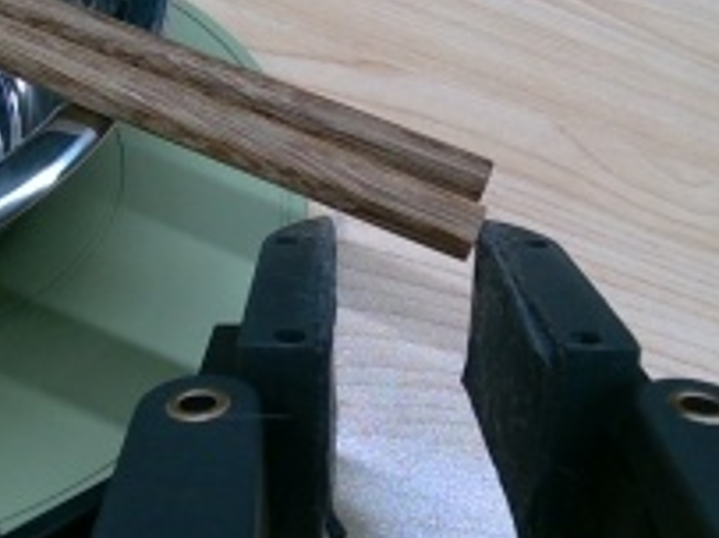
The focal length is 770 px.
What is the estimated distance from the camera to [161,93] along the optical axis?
0.309 feet

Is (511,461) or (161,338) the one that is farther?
(161,338)

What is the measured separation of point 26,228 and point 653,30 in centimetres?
18.8

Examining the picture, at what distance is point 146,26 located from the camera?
10.4cm

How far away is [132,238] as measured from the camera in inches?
5.94

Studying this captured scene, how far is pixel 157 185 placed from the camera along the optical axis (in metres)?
0.160

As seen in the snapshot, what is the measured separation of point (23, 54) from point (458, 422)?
98mm

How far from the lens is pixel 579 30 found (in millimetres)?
226

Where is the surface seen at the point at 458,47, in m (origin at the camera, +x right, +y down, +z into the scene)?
(0.027, -0.061, 0.211)

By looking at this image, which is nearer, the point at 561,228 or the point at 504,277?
the point at 504,277

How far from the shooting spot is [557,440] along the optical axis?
0.079 m

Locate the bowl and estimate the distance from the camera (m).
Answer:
(33,164), 0.100 m

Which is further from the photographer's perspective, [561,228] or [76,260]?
[561,228]

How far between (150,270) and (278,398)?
3.10 inches

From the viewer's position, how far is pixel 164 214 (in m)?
0.156

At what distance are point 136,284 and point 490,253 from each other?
0.075 metres

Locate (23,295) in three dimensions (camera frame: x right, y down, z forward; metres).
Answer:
(-0.062, 0.005, 0.139)

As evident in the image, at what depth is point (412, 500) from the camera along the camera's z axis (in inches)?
5.41
